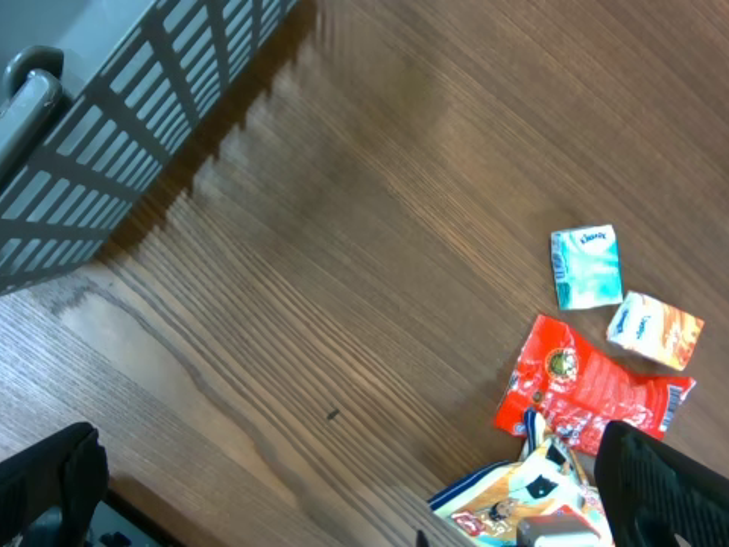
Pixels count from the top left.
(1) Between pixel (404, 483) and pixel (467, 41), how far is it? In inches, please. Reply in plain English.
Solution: The direct distance between pixel (467, 41) and pixel (404, 483) works out to 16 in.
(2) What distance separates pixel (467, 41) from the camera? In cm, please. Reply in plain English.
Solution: From the lens, pixel (467, 41) is about 46 cm away.
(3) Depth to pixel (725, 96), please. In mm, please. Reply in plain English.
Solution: Pixel (725, 96) lies at roughly 504 mm from the camera.
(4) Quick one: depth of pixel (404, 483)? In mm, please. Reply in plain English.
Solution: Measured from the camera, pixel (404, 483) is 453 mm away.
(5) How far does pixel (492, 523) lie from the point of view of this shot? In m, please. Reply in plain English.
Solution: In this image, the depth of pixel (492, 523) is roughly 0.42 m.
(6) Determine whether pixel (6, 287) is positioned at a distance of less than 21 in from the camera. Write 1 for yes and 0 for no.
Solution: 1
